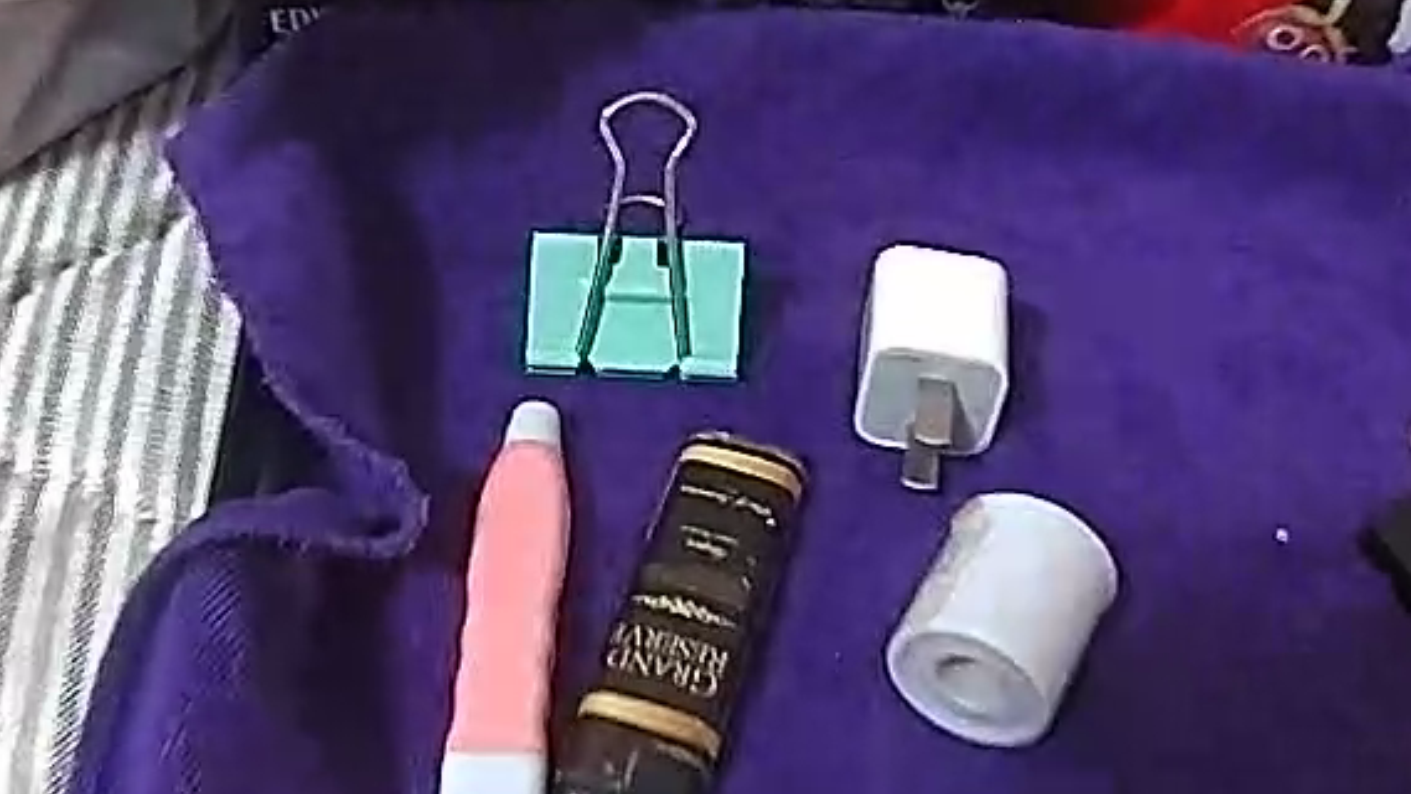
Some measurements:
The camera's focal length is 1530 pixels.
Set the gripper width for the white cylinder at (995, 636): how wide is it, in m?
The real-world width of the white cylinder at (995, 636) is close to 0.029 m.
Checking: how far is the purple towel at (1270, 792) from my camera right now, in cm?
The purple towel at (1270, 792) sits 25.6 cm from the camera.
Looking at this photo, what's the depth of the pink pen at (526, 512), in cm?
Relative to the camera, the pink pen at (526, 512) sits at a depth of 25.9 cm.
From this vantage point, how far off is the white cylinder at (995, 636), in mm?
The depth of the white cylinder at (995, 636) is 238 mm.
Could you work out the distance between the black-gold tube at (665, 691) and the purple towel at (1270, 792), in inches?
The distance from the black-gold tube at (665, 691) to the purple towel at (1270, 792) is 4.2 in.
